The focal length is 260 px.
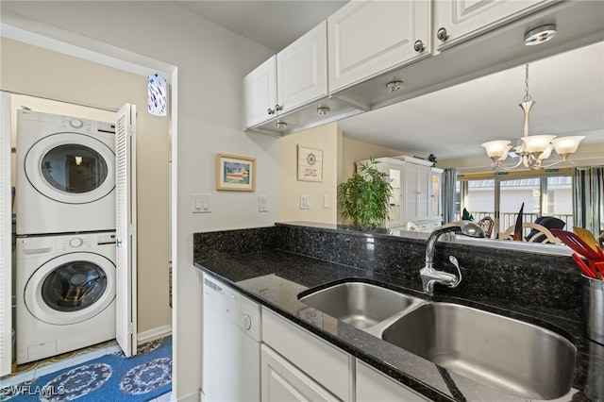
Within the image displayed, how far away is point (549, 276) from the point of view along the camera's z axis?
2.93ft

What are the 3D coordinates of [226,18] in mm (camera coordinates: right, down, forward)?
(-486, -1168, 1663)

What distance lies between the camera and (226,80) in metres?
1.77

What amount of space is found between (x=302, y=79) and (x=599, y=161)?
6.00 metres

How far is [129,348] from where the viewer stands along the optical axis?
2.06 metres

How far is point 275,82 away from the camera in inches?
58.9

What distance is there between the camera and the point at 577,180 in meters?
4.94

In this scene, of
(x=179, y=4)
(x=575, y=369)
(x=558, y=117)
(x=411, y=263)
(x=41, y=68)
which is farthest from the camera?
(x=558, y=117)

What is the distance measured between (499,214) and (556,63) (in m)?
5.00

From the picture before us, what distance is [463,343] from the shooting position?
0.95 metres

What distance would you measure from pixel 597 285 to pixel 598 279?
20mm

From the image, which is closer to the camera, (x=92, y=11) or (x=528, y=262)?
(x=528, y=262)

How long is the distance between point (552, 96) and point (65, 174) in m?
4.75

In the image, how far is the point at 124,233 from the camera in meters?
2.03

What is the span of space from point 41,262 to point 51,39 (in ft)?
5.37

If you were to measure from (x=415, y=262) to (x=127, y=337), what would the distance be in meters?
2.20

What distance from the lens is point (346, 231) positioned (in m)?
1.52

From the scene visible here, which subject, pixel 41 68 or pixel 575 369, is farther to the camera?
pixel 41 68

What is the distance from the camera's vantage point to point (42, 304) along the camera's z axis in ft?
6.60

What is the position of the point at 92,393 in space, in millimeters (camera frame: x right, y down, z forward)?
(-1384, 1272, 1722)

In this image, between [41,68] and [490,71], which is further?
[41,68]

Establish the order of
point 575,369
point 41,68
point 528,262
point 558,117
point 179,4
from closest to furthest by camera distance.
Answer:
point 575,369 → point 528,262 → point 179,4 → point 41,68 → point 558,117

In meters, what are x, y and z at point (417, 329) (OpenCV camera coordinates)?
(0.43, 0.48, 0.96)
